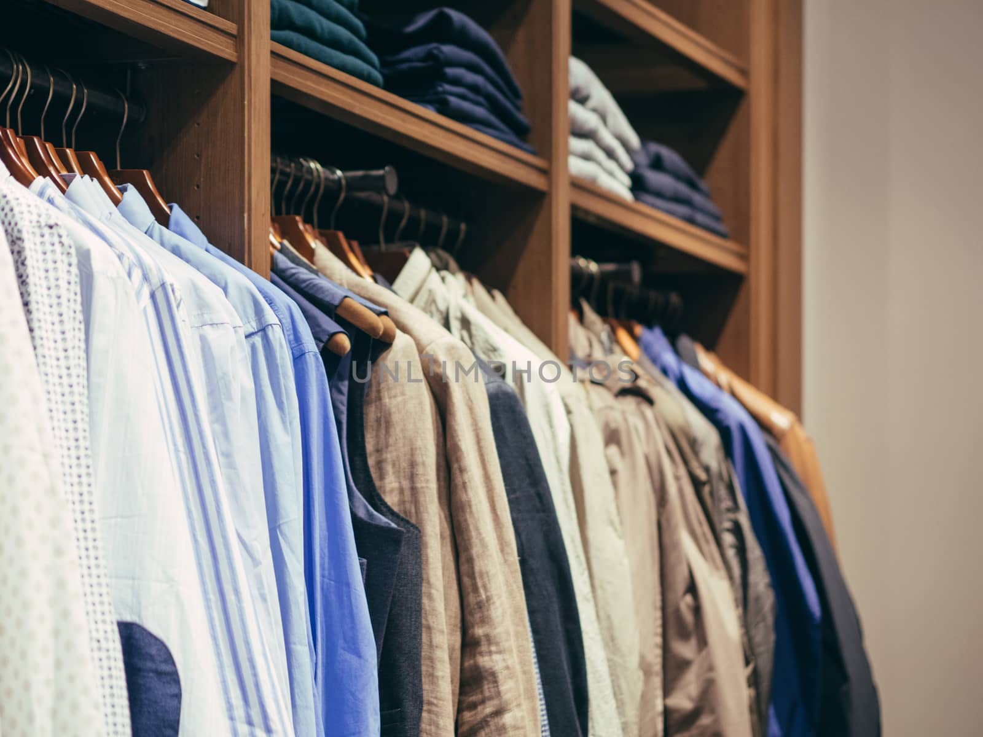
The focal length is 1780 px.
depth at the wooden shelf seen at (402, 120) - 277.9 cm
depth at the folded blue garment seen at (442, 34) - 298.8 cm
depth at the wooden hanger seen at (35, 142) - 232.6 cm
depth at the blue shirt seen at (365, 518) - 243.7 cm
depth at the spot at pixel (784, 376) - 414.9 cm
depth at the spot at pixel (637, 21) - 351.8 cm
